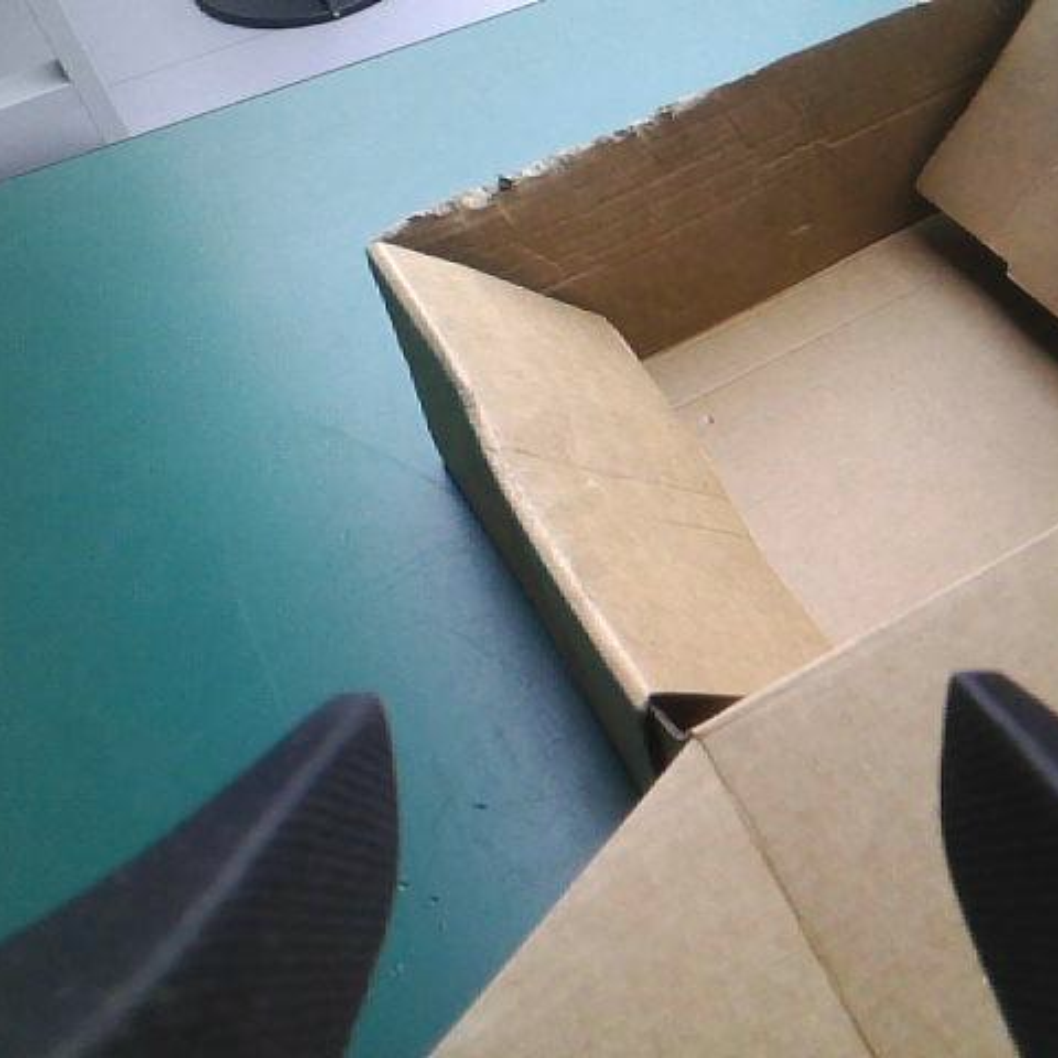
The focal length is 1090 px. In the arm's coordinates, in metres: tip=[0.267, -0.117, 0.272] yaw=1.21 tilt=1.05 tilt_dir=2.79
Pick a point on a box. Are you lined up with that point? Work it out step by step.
Box: pixel (810, 441)
Going straight down, the gripper lands at: (672, 1012)
Gap right in the picture ≈ 0.057 m
Gap up in the picture ≈ 0.217 m
Picture right, in the arm's axes = (cos(yaw), sin(yaw)) = (cos(1.21), sin(1.21)) = (0.353, 0.936)
Picture up, in the arm's axes = (-sin(yaw), cos(yaw)) = (-0.936, 0.353)
Move = gap right × picture right + gap up × picture up = 0.057 × (0.353, 0.936) + 0.217 × (-0.936, 0.353) = (-0.183, 0.130) m
Goal = tip + move = (0.267, -0.117) + (-0.183, 0.130) = (0.084, 0.013) m
Length of the move = √((-0.183)² + 0.130²) = 0.224 m
Lined up (within 0.02 m)? 0.224 ≥ 0.02, so no
